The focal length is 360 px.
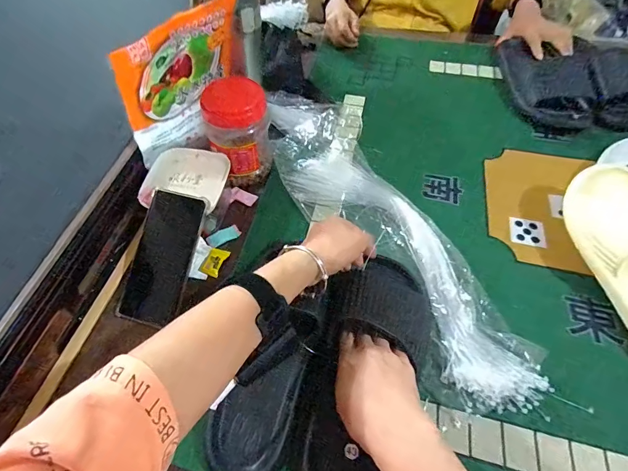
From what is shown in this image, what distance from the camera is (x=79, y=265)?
0.395 m

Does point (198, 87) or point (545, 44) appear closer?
point (198, 87)

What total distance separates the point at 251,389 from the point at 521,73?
71.4cm

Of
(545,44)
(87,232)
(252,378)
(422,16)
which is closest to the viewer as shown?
(252,378)

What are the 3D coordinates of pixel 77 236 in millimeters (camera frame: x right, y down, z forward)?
(-275, 1, 390)

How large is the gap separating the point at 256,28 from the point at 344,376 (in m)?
0.448

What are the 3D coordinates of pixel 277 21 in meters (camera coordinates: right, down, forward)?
(-0.075, -0.417, 0.693)

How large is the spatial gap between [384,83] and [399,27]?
0.275 meters

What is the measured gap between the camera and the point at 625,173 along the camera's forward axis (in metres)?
0.503

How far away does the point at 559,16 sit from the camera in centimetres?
95.4

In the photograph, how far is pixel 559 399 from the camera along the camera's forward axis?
39.8cm

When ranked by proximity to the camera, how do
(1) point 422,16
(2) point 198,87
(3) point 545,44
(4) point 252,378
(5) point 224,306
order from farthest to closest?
1. (1) point 422,16
2. (3) point 545,44
3. (2) point 198,87
4. (4) point 252,378
5. (5) point 224,306

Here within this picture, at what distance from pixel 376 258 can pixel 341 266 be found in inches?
4.62

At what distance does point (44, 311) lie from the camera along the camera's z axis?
0.356 meters

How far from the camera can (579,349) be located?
0.436 meters

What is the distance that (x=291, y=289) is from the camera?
316 mm

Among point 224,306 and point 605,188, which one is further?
point 605,188

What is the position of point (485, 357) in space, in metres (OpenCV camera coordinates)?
(0.182, 0.131, 0.407)

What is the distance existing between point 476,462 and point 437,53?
2.396ft

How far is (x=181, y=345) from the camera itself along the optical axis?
234mm

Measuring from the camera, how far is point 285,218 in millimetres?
521

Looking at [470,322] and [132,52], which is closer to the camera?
[132,52]

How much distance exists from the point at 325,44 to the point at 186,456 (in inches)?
30.39
